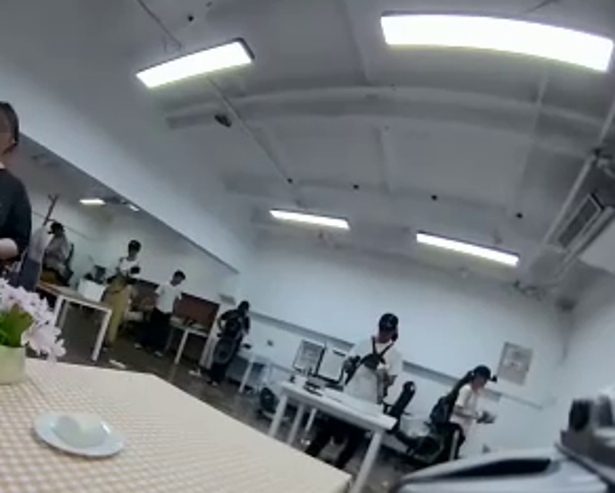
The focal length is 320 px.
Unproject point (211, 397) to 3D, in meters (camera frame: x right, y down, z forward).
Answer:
(-1.315, 1.999, 3.831)

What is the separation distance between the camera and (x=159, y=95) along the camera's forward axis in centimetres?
399.1

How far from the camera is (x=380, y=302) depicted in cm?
497.3

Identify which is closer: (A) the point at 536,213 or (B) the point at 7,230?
(B) the point at 7,230

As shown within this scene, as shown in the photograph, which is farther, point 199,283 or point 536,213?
point 199,283

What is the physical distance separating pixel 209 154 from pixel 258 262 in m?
2.054

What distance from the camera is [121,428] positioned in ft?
1.577

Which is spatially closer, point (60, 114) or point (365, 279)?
point (60, 114)

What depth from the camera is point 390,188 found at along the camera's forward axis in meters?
4.215

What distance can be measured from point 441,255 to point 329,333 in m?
2.129

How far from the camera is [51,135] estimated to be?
2.946 meters

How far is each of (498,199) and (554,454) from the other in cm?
409.1

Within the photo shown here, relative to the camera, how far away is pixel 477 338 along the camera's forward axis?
14.294 ft

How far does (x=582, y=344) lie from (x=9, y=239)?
5656 millimetres

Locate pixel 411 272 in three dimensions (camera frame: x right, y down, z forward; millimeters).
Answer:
(1667, 375, 5029)

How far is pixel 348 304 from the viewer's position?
200.34 inches

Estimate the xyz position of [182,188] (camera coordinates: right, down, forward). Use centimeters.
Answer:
(-183.4, -92.1, 467.5)

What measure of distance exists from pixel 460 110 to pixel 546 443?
416.6 centimetres

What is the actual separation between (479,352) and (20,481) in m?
5.142

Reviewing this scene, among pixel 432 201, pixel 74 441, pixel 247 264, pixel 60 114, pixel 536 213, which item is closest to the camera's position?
pixel 74 441

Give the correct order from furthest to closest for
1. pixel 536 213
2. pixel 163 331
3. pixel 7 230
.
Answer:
pixel 163 331 → pixel 536 213 → pixel 7 230

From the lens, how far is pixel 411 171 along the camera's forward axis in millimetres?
3838

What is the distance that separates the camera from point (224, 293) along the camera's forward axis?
5.236m
